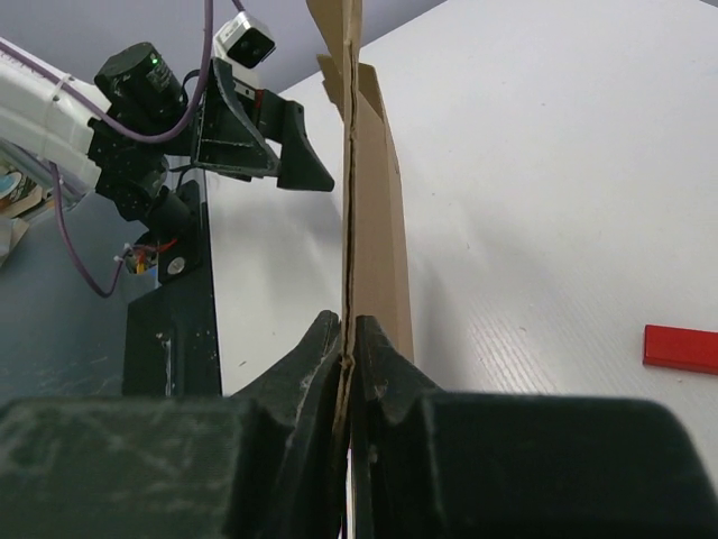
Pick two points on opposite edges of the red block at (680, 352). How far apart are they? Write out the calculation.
True size ~ 3.2 cm
Opposite edges: (678, 370), (683, 327)
Size in the image = sqrt((683 - 678)**2 + (370 - 327)**2) = 43 px
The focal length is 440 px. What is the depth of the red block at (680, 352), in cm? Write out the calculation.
Depth = focal length * true size / size in the image = 440 * 3.2 / 43 = 32.7 cm
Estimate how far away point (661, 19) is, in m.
0.534
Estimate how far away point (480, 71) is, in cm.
61.0
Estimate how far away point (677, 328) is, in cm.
32.7
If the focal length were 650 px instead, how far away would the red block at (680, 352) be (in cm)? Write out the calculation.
Depth = focal length * true size / size in the image = 650 * 3.2 / 43 = 48.4 cm
